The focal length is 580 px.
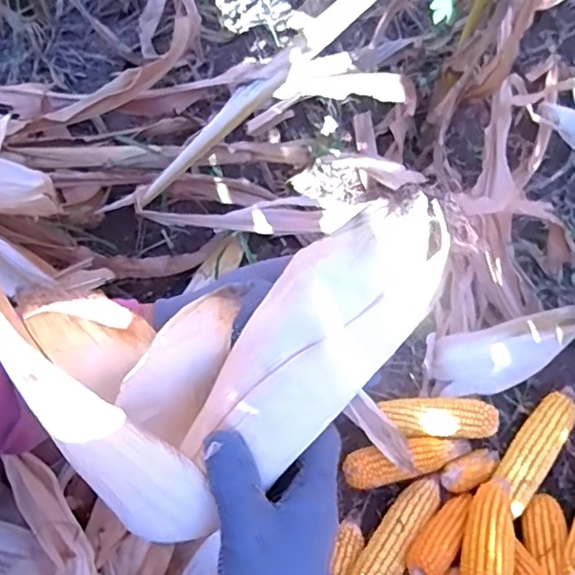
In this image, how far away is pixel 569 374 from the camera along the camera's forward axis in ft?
2.601

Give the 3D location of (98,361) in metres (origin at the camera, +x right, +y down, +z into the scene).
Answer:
(-0.103, 0.041, 0.311)

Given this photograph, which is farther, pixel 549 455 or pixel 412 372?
pixel 412 372

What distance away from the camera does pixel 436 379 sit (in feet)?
2.548

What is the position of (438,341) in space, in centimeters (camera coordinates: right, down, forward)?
(20.4, 7.3, 78.9)

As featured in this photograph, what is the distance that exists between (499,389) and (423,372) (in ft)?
0.317

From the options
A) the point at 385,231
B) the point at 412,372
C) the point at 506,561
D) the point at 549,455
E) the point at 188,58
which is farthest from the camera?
the point at 188,58

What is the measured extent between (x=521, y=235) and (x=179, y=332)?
32.37 inches

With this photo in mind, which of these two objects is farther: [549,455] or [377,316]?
[549,455]

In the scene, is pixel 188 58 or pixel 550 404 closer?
pixel 550 404

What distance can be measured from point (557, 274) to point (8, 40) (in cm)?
106.4

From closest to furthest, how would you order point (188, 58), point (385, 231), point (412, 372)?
point (385, 231), point (412, 372), point (188, 58)

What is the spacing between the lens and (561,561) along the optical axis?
642 mm

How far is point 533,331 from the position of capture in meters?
0.744

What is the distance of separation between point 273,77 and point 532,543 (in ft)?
1.942

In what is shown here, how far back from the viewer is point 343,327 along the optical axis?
0.274 m

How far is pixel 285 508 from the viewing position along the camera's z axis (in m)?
0.309

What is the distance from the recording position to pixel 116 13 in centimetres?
115.9

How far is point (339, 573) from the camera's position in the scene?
650mm

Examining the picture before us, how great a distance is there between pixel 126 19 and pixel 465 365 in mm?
920

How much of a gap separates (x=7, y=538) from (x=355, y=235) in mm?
580

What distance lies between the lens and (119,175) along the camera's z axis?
760mm

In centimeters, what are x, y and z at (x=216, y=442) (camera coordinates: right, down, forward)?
(-3.6, 7.9, 29.2)
